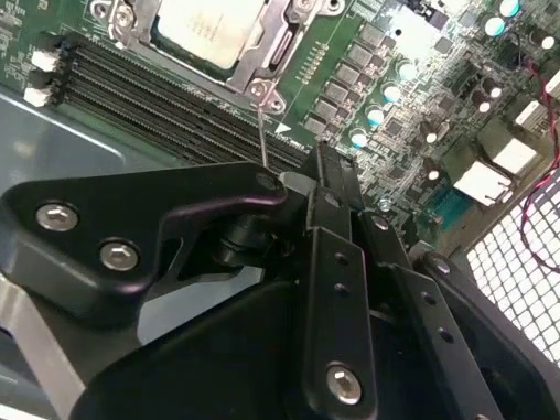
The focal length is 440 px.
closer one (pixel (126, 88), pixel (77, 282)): Pixel (77, 282)
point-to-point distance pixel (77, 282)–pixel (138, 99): 18.2 centimeters
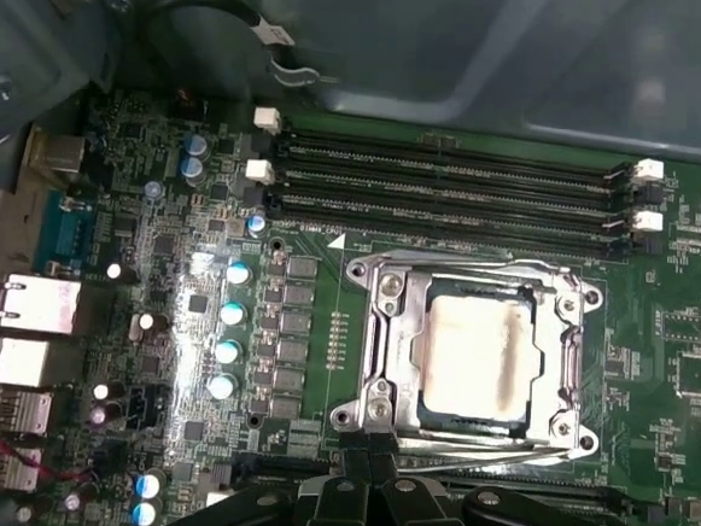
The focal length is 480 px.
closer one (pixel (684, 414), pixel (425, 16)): Pixel (425, 16)
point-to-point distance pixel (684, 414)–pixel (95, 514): 22.8 centimeters
